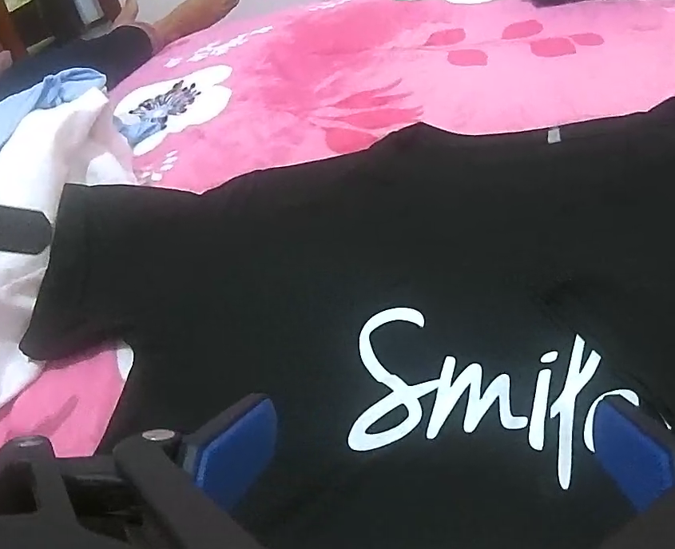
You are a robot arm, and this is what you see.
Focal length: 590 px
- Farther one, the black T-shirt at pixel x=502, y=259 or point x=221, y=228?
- point x=221, y=228
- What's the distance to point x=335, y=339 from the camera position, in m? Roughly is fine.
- approximately 0.33 m
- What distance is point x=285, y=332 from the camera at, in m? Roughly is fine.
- approximately 0.34 m
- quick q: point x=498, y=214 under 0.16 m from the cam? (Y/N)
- N
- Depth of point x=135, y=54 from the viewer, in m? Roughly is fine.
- approximately 0.89 m
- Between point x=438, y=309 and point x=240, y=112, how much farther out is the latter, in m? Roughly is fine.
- approximately 0.32 m
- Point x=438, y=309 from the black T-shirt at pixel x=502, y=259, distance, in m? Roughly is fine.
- approximately 0.05 m
